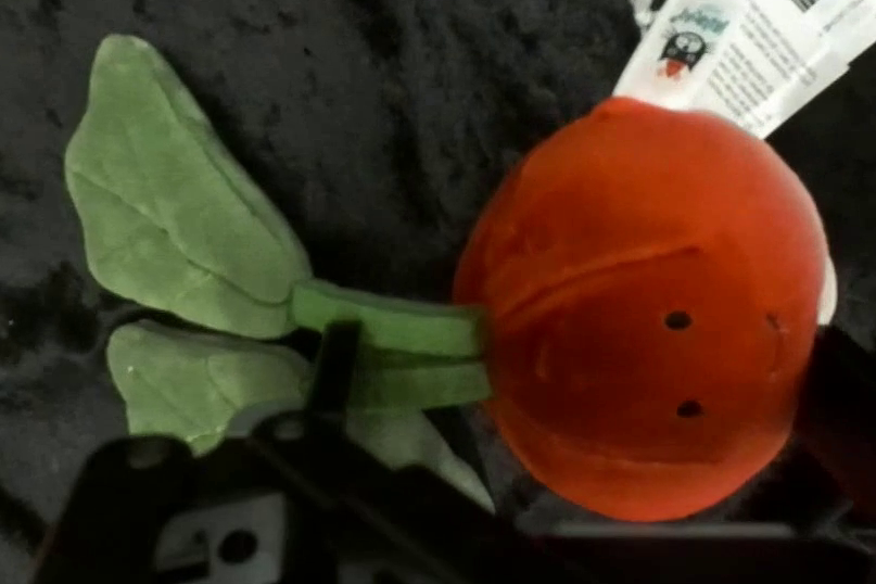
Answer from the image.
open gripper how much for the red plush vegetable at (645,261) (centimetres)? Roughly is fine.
Looks like 7 cm.

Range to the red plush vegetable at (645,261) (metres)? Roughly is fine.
I'd say 0.14 m.

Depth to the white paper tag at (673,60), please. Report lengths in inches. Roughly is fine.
The camera is 7 in from the white paper tag at (673,60).

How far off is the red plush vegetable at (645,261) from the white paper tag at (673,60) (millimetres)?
Around 61 mm.

